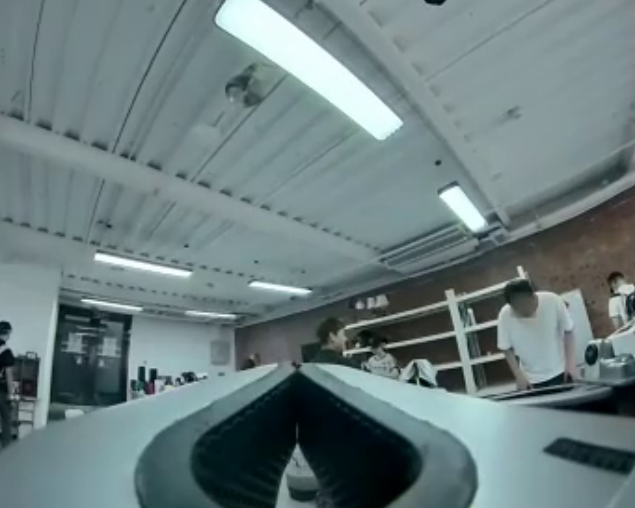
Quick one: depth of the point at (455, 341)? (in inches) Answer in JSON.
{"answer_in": 155.9}
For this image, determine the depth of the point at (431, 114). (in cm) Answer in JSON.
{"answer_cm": 173.9}
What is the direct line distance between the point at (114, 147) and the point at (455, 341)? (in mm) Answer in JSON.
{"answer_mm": 4783}
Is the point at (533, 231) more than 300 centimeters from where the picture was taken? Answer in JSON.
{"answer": true}
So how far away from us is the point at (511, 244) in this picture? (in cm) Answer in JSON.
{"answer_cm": 393.5}
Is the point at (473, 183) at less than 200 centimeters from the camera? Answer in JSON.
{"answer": false}
